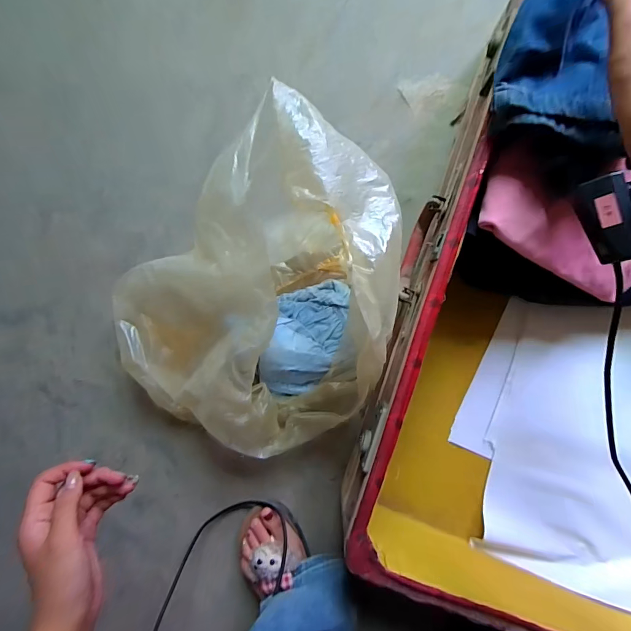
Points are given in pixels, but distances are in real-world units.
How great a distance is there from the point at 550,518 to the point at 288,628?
1.254ft

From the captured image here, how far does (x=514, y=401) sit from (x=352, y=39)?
59.8cm

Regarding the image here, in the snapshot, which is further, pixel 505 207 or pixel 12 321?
pixel 12 321

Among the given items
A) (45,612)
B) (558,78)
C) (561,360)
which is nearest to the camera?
(45,612)

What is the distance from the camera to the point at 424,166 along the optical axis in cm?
53.0

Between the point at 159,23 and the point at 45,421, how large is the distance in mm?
673

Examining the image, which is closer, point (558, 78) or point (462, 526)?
point (558, 78)

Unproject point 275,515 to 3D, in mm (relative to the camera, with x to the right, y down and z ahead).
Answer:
(-59, 295, 530)

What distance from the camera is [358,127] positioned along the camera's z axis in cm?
55.0

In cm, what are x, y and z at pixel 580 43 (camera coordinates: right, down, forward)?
(25.5, -26.2, 34.6)

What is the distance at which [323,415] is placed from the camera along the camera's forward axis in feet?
1.611

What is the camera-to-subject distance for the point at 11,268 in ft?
1.935

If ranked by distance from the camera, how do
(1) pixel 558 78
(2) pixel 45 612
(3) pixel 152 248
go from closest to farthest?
(2) pixel 45 612, (1) pixel 558 78, (3) pixel 152 248

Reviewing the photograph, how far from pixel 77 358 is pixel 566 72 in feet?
2.440

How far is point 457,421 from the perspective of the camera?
1.691 feet

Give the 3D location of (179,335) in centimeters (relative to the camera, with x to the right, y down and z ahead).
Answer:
(-19.6, 2.9, 51.8)

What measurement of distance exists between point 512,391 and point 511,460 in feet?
0.315

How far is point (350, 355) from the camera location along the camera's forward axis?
1.580 ft

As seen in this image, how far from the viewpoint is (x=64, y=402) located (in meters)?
0.599

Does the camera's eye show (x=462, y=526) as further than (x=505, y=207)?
Yes

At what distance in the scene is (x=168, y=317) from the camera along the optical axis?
1.663 feet

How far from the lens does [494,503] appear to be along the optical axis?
0.503 meters

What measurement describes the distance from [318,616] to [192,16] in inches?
33.09
